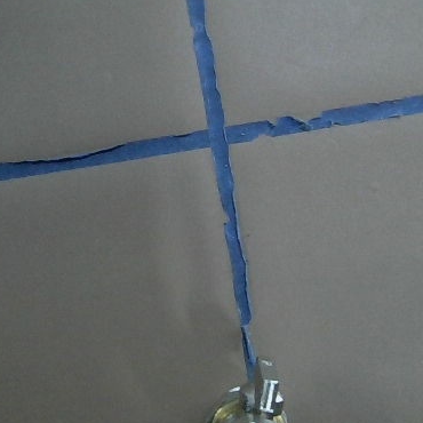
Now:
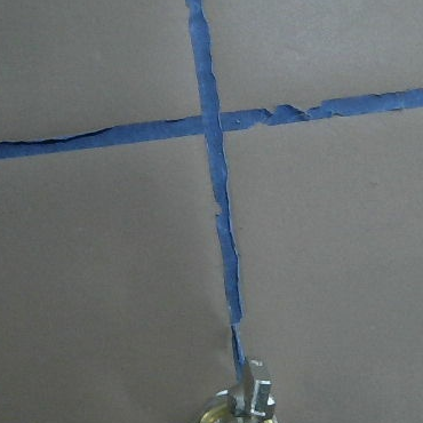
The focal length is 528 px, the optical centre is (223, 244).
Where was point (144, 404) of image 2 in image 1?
[162, 402]
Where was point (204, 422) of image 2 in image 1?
[217, 417]
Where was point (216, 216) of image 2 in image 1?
[224, 224]
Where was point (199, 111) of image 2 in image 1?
[205, 125]
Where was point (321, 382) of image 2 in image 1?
[328, 378]
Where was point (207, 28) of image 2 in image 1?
[210, 45]
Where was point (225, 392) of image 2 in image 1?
[237, 389]
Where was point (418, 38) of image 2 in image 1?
[414, 47]
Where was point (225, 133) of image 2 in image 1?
[231, 145]
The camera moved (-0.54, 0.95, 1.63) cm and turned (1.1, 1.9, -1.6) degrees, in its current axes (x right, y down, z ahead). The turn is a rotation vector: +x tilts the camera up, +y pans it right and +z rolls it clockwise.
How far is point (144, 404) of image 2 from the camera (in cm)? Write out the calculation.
Same point in image 1: (162, 402)
Lens distortion: small
Corrected for the turn = (162, 402) rotated by (-1.1, -1.9, 1.6) degrees = (139, 412)
Disparity in y = 412 - 404 = 8 px, too small to triangulate
Depth by eye ≈ 27.5 cm
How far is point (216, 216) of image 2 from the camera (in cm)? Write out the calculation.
Same point in image 1: (224, 224)
Lens distortion: small
Corrected for the turn = (224, 224) rotated by (-1.1, -1.9, 1.6) degrees = (207, 234)
Disparity in y = 234 - 216 = 18 px
Pixels from centre = 234 - 244 = -10 px
Depth = (focal length × move down - pixels from centre × move ahead) / disparity = (528 × 0.95 - (-10) × 1.63) / 18 = (501.6 - (-16.3)) / 18 = 517.9 / 18 = 28.8 cm
